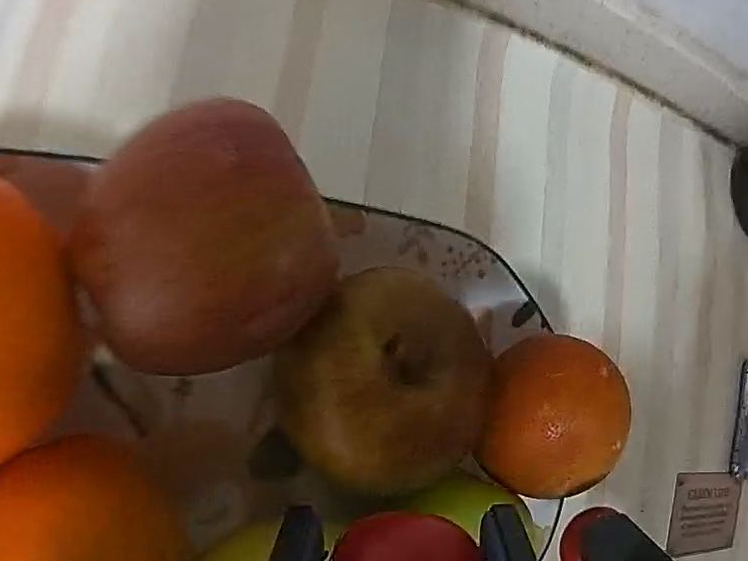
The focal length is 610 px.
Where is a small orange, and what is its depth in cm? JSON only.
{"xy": [554, 415], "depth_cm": 17.7}
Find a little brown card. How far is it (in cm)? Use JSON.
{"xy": [702, 513], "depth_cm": 31.9}
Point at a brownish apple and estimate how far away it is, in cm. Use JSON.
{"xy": [383, 382], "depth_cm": 15.7}
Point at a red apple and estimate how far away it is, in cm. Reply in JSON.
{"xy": [201, 232], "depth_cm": 11.8}
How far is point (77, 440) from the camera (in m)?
0.140
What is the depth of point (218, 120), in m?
0.120
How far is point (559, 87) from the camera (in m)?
0.265
